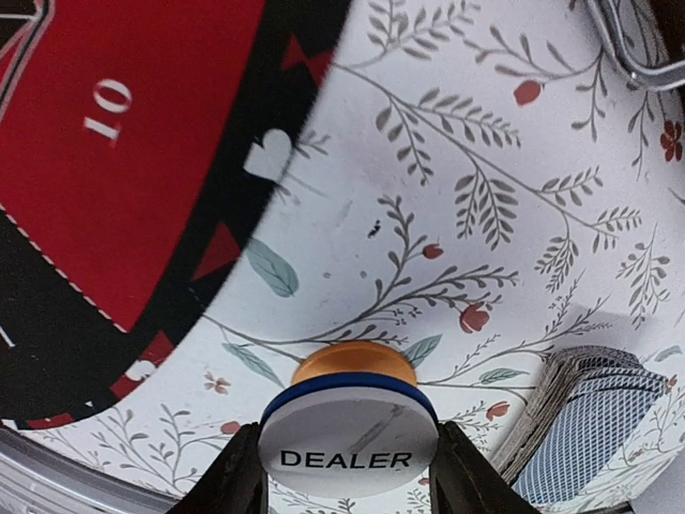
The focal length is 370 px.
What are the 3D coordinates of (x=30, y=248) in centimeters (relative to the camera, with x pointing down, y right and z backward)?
(-0.2, -11.6, -10.0)

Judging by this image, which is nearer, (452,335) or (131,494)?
(452,335)

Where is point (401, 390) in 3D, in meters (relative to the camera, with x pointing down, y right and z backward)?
(0.032, 0.013, -0.081)

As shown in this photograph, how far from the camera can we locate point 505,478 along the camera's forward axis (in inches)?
5.19

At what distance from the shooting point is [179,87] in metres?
0.088

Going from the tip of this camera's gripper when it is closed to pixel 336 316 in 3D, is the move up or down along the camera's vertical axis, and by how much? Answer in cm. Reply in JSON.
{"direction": "up", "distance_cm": 3.2}

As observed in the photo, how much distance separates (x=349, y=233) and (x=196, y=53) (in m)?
0.070

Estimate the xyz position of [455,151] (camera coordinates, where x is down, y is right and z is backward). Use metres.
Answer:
(-0.031, 0.033, -0.103)

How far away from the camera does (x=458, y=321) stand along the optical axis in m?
0.125

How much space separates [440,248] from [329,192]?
4.0 centimetres

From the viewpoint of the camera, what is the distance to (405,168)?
0.342ft

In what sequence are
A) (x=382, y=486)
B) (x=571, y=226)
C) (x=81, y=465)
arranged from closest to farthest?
1. (x=382, y=486)
2. (x=571, y=226)
3. (x=81, y=465)

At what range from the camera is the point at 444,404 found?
14.0 cm

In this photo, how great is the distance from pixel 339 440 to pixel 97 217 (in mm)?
99

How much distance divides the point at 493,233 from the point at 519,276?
2.1 centimetres

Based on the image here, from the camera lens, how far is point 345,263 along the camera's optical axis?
0.373 ft

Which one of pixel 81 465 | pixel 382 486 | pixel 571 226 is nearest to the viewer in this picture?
pixel 382 486

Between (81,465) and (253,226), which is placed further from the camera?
(81,465)

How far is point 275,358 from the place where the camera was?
125 mm

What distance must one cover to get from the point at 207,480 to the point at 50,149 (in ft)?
0.358

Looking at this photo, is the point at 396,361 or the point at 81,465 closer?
the point at 396,361

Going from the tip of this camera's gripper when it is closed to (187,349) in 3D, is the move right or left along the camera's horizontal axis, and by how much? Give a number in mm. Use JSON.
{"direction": "left", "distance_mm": 58}

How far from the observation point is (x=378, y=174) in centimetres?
10.4

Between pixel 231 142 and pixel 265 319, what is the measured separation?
58mm

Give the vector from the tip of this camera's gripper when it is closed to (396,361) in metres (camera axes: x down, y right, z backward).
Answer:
(-0.014, 0.017, -0.032)

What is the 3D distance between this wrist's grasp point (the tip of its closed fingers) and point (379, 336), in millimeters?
41

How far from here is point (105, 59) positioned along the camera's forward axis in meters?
0.082
